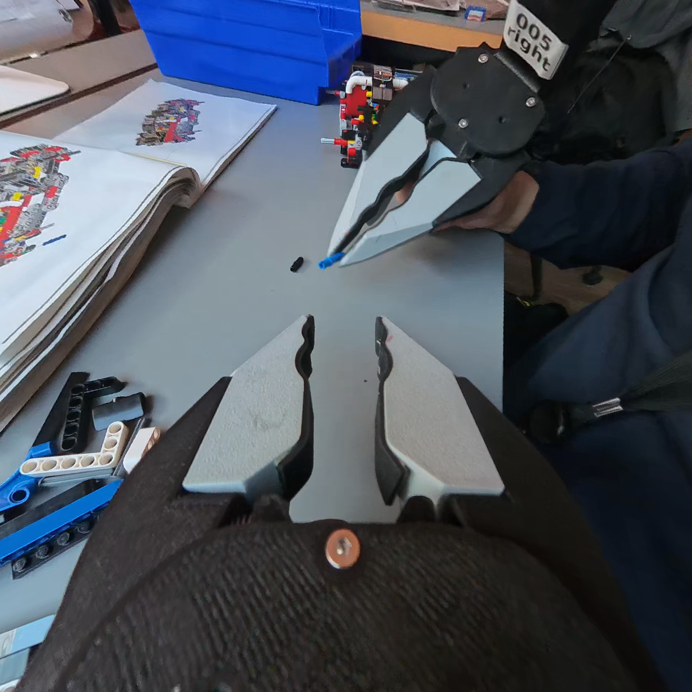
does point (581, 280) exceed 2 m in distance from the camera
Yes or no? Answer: No.
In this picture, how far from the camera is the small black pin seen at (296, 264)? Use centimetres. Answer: 24.3 cm.
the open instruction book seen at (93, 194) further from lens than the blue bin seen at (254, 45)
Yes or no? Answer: No.
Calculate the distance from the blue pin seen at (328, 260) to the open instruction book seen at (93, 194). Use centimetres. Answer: 21.9 cm.
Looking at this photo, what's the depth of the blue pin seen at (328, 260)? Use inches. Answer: 7.3 in.
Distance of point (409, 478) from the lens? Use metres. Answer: 0.068 m.
